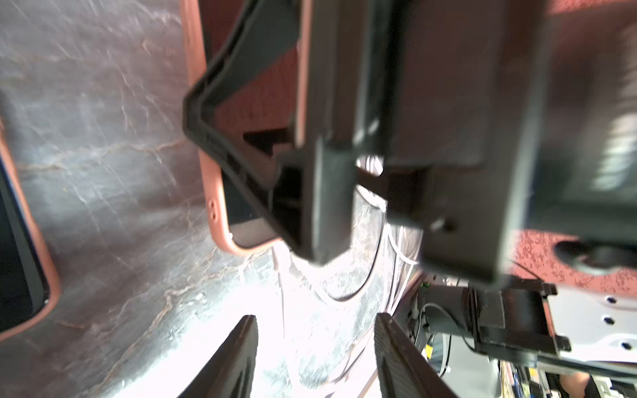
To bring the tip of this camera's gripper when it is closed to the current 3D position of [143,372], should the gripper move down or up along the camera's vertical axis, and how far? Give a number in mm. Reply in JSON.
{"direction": "down", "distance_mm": 42}

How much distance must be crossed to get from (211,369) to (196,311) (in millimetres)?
99

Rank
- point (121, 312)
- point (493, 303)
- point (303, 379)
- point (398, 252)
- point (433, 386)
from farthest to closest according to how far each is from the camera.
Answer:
1. point (398, 252)
2. point (493, 303)
3. point (303, 379)
4. point (121, 312)
5. point (433, 386)

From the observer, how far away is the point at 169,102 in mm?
160

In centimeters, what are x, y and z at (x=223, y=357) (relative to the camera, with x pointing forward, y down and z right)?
(7.0, 4.7, -2.9)

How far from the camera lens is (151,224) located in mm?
140

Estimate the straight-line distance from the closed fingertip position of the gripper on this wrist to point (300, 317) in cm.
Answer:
11.8

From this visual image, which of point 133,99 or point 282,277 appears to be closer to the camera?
point 133,99

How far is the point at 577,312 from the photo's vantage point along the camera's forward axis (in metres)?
0.215

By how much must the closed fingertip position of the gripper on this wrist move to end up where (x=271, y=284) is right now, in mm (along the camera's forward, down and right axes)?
(93, 18, -38)

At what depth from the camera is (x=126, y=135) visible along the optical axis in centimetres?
14.1

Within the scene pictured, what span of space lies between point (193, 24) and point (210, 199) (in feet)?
0.221

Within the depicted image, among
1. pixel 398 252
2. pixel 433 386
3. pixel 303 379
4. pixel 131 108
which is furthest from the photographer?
pixel 398 252

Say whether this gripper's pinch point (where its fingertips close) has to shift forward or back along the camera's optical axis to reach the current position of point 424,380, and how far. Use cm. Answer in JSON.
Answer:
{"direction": "back", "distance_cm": 3.5}

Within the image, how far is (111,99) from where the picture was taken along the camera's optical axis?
0.139 meters

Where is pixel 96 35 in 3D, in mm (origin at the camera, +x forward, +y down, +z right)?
(140, -96, -138)

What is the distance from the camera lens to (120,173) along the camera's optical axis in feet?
0.444

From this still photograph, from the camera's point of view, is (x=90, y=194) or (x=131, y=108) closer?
(x=90, y=194)

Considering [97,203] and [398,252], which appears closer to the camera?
[97,203]

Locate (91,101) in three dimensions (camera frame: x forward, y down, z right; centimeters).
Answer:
(13.2, -5.3, -13.4)

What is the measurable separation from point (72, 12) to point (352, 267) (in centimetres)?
29.0

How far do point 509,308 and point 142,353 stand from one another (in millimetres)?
333

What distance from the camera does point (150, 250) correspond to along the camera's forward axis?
0.451 feet

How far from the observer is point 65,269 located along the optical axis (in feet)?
0.371

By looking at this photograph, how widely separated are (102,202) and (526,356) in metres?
0.380

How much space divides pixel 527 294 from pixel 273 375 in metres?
0.271

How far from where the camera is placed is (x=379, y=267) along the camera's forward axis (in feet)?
0.971
